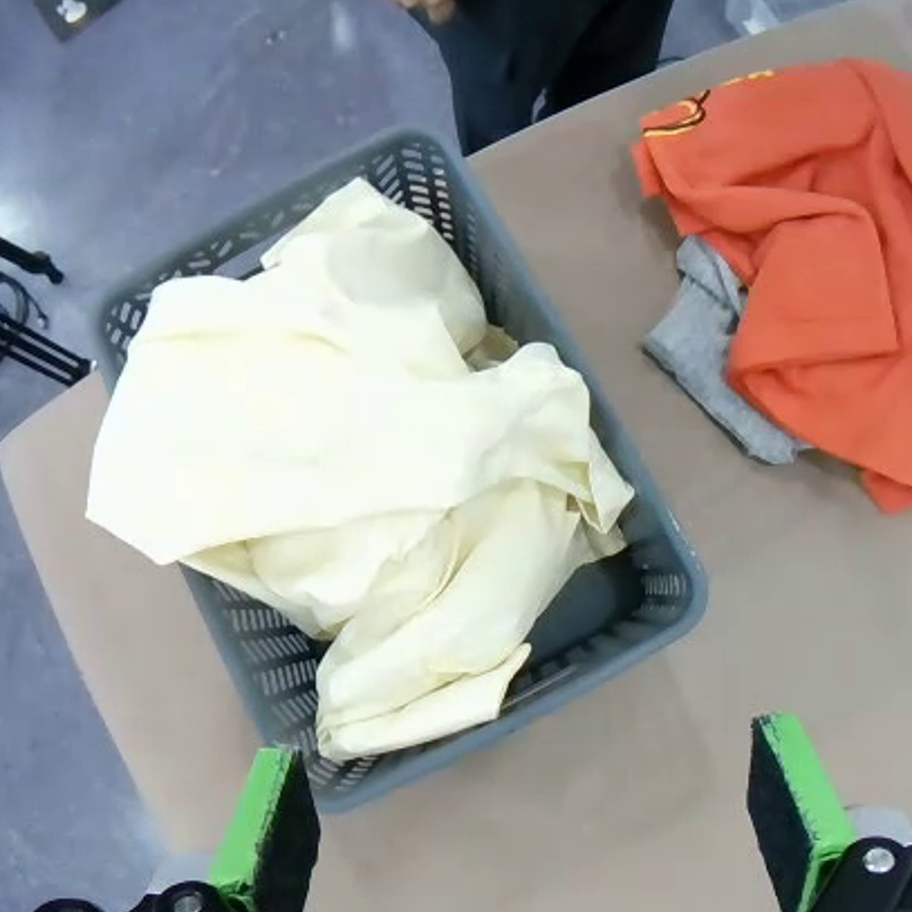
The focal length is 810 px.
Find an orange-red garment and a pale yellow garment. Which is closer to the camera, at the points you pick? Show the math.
Orange-red garment: pixel (827, 178), depth ≈ 47.6 cm
Pale yellow garment: pixel (326, 435), depth ≈ 35.1 cm
Comparison: 35.1 < 47.6
Answer: pale yellow garment
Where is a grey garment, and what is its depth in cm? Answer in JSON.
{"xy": [689, 343], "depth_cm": 49.2}
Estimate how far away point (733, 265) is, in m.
0.49
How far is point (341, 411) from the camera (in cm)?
34.8
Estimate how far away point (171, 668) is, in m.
0.50
